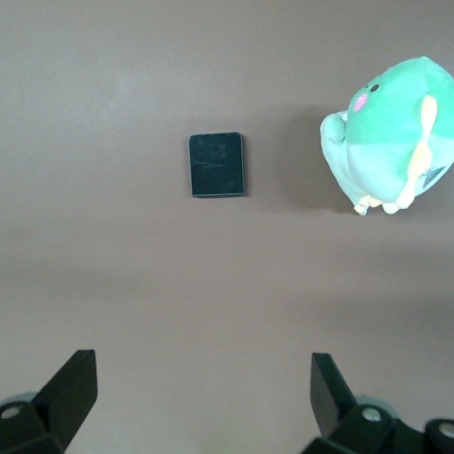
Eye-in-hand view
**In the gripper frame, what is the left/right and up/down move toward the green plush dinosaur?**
15.4 centimeters to the right / 12.0 centimeters up

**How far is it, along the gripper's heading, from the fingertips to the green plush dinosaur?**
16.1 centimeters

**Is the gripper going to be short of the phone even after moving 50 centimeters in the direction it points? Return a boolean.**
false

